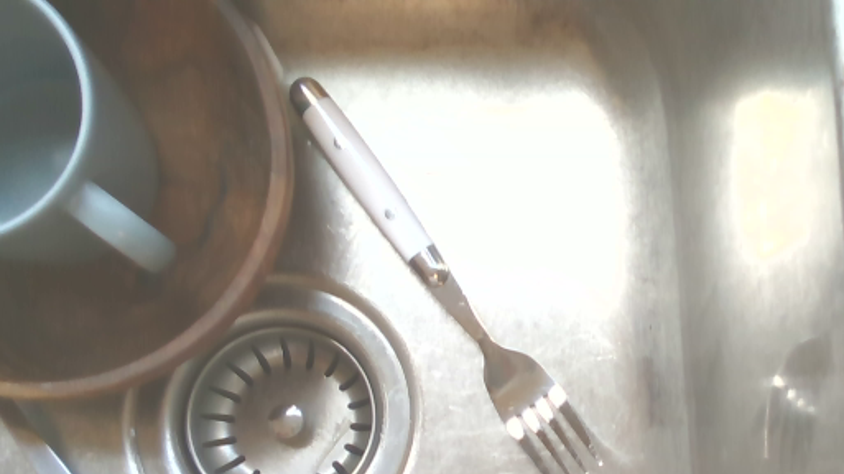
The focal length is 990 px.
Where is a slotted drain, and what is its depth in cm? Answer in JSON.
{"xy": [283, 420], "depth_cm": 41.4}
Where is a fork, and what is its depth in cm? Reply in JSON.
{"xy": [532, 404], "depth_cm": 41.0}
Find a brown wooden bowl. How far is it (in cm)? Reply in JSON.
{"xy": [101, 326], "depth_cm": 40.2}
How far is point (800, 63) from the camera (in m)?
0.250
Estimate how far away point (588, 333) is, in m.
0.412
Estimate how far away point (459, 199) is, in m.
0.415
